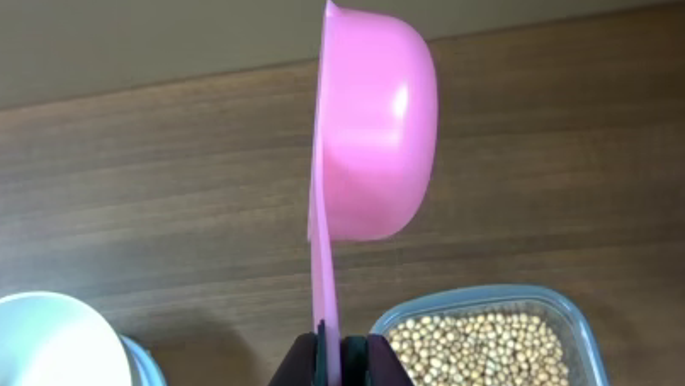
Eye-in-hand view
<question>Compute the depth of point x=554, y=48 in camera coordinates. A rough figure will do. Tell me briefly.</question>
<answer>Point x=554, y=48 sits 0.57 m from the camera.</answer>
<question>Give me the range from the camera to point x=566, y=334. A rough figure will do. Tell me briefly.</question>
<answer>The camera sees point x=566, y=334 at a depth of 0.40 m.</answer>
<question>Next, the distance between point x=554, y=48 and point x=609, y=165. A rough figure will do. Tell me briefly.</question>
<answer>The Euclidean distance from point x=554, y=48 to point x=609, y=165 measures 0.14 m.</answer>
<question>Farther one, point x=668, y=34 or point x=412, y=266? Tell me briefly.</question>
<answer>When point x=668, y=34 and point x=412, y=266 are compared by camera distance, the farther is point x=668, y=34.</answer>
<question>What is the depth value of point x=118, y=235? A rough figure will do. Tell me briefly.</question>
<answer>In camera coordinates, point x=118, y=235 has a depth of 0.53 m.</answer>
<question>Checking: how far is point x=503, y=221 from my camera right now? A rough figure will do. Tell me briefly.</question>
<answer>The distance from the camera to point x=503, y=221 is 0.50 m.</answer>
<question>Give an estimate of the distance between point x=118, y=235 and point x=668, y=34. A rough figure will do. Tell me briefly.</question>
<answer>Between point x=118, y=235 and point x=668, y=34, the distance is 0.60 m.</answer>
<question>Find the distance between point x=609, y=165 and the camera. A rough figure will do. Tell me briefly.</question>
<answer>Point x=609, y=165 lies at roughly 0.51 m from the camera.</answer>
